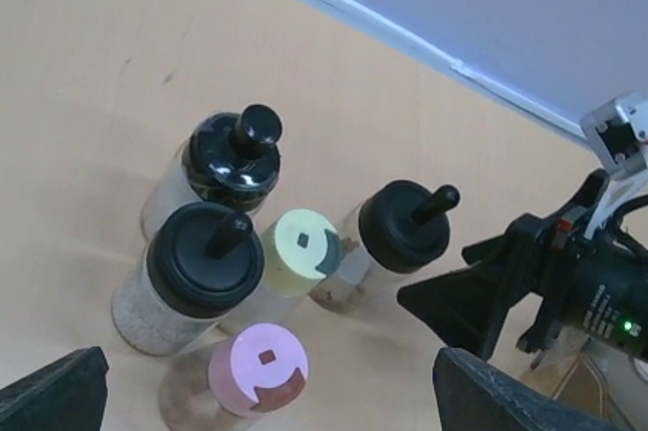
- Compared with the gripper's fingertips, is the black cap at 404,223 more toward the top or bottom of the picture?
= Top.
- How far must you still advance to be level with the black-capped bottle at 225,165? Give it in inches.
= 7.5
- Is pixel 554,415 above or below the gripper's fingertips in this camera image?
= Below.
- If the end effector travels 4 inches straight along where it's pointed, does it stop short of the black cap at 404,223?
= Yes.
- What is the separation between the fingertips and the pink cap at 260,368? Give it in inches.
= 6.8
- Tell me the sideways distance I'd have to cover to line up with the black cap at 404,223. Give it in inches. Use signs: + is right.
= 3.1
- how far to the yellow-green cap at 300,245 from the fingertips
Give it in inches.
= 8.4
